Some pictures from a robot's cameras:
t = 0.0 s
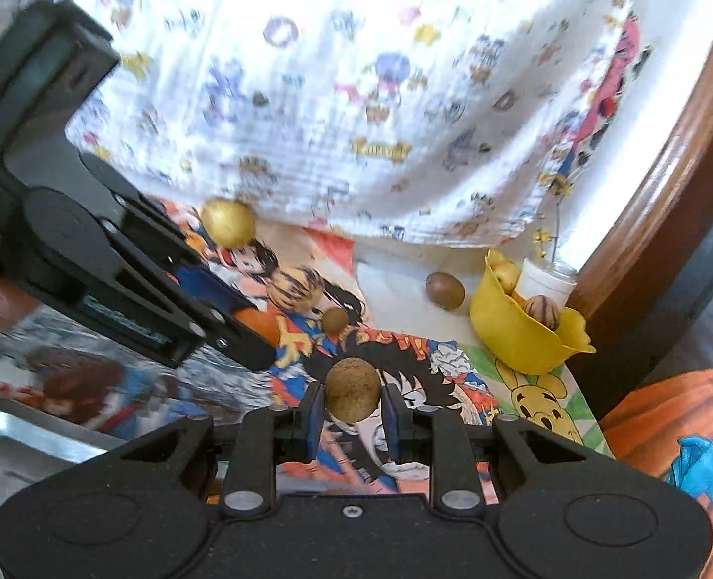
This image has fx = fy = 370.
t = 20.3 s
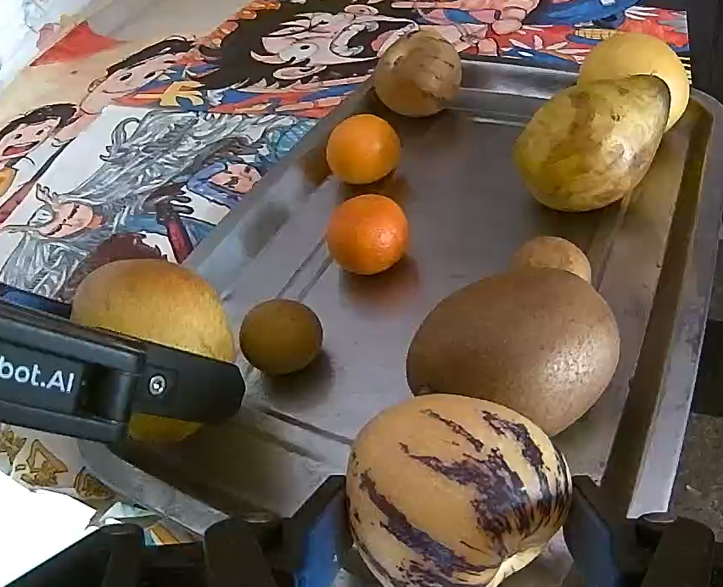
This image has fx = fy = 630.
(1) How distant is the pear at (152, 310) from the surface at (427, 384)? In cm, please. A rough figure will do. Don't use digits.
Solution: nine centimetres
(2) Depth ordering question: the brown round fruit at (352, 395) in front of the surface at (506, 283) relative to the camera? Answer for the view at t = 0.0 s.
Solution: yes
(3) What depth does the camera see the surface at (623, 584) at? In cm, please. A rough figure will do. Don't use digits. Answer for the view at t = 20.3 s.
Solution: eight centimetres
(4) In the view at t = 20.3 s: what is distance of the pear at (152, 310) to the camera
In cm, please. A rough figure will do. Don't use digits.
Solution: nineteen centimetres
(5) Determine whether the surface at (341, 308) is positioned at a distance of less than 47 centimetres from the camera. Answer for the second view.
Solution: yes
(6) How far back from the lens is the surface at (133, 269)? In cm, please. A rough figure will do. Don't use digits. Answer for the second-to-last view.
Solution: eleven centimetres
